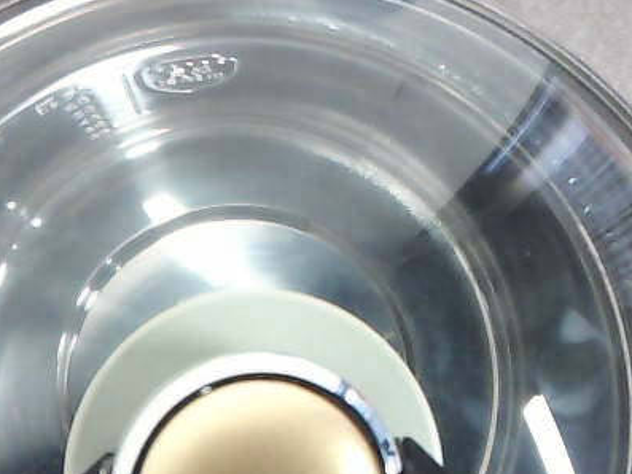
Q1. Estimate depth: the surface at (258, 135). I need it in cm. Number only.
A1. 23.6

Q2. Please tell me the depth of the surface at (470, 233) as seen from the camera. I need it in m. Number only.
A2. 0.250

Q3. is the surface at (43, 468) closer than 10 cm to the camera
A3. No

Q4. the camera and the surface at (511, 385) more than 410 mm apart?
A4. No

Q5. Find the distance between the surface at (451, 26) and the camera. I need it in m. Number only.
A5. 0.189

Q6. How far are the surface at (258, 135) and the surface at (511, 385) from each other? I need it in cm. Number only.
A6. 12.3

